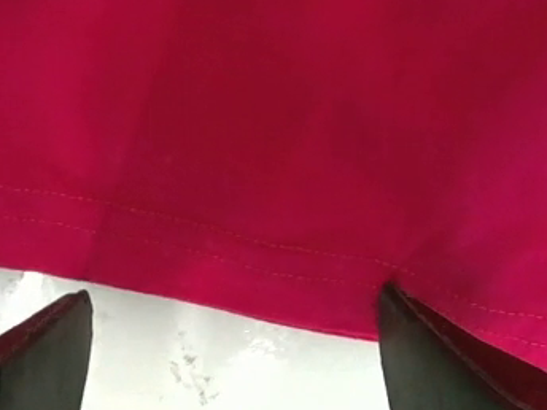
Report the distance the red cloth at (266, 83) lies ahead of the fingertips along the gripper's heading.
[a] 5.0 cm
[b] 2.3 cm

b

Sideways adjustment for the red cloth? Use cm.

right 0.8 cm

